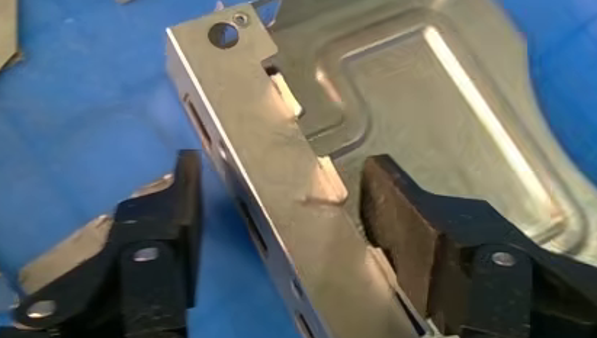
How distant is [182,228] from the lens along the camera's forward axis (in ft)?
0.413

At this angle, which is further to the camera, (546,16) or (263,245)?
(546,16)

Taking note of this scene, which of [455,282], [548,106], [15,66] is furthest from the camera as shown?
[548,106]

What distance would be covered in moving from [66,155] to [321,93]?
80 mm

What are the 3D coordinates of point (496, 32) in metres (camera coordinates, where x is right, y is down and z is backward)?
(0.066, -0.046, -0.219)

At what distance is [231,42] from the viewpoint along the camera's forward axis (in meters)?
0.171

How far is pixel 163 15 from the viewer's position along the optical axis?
200mm

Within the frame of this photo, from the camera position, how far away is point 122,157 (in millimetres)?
176

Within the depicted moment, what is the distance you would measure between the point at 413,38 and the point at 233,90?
79 millimetres

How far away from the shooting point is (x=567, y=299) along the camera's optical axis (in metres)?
0.114

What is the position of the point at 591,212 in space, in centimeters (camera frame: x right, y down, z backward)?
(9.1, 1.3, -20.6)

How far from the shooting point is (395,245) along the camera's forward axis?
15.1cm

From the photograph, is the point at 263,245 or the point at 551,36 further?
the point at 551,36

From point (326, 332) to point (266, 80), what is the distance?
0.216 ft

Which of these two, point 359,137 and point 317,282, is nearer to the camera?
point 317,282

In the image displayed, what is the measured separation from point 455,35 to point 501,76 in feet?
0.067

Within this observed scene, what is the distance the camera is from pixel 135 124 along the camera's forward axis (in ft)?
0.594

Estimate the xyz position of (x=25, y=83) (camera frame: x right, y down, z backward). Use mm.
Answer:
(-79, -25, -175)

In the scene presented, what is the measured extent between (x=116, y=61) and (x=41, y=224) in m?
0.056

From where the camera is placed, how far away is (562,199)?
0.670 ft

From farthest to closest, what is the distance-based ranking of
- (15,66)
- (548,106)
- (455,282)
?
(548,106)
(15,66)
(455,282)

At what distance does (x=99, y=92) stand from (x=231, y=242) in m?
0.059

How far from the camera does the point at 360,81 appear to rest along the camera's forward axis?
0.205m
